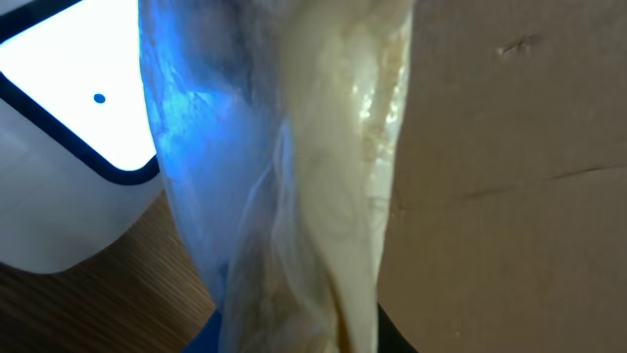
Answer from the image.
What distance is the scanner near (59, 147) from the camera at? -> 11.2 cm
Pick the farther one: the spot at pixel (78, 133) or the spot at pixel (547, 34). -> the spot at pixel (547, 34)
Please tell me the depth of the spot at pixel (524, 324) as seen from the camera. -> 30.8 cm
